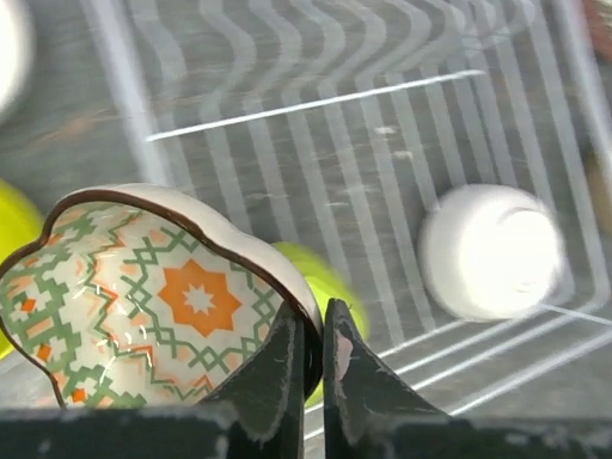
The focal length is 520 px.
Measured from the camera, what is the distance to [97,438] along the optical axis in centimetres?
3.3

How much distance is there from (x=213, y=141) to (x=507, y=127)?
10.41 inches

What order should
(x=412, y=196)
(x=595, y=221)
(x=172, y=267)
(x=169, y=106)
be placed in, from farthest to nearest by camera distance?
(x=595, y=221) → (x=412, y=196) → (x=169, y=106) → (x=172, y=267)

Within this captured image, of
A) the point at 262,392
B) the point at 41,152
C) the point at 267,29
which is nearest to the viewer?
the point at 262,392

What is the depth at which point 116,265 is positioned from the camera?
16.6cm

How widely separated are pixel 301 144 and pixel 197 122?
79mm

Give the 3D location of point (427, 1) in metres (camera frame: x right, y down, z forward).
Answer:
(0.105, -0.196, 0.447)

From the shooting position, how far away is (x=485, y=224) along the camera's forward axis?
36.2 cm

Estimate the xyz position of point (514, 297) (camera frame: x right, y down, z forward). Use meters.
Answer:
(0.148, 0.048, 0.360)

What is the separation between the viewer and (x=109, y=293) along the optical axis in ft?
0.554

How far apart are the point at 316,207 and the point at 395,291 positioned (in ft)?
0.305

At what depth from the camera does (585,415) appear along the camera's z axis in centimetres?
46.2

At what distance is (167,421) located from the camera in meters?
0.034

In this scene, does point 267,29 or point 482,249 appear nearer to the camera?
point 482,249

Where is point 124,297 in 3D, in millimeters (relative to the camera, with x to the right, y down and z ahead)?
(-59, 22, 169)

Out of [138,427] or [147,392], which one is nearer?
[138,427]

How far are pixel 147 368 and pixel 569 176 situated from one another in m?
0.443

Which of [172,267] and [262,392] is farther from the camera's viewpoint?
[172,267]

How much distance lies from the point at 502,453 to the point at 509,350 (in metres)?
0.453

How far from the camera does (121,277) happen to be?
0.167 metres

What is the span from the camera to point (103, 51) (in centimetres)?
35.8

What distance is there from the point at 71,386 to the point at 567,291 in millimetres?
438

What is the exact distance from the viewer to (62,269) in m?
0.164
